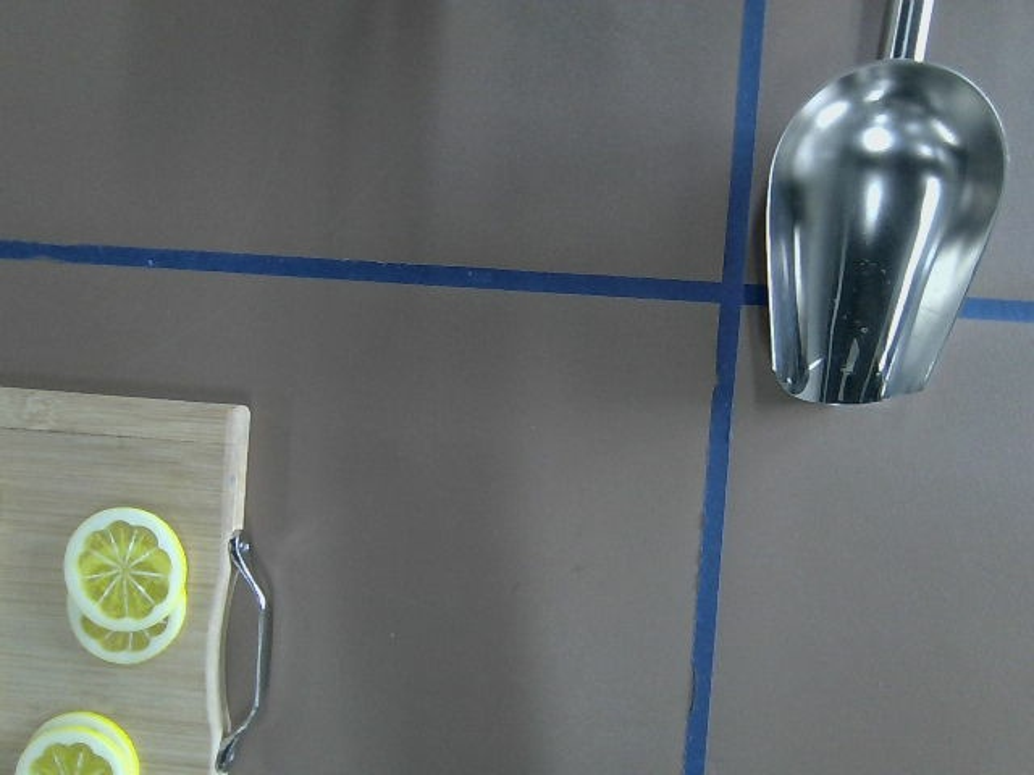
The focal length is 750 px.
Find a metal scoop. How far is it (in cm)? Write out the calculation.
Location: (873, 228)
Endpoints: (770, 175), (989, 235)
Size in the image = sqrt((989 - 770)^2 + (235 - 175)^2) = 227 px
Actual size: about 9.7 cm
Depth = focal length * actual size / size in the image = 750 * 9.7 / 227 = 32.0 cm
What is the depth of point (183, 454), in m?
0.361
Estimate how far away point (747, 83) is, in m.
0.359
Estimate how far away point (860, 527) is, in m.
0.358
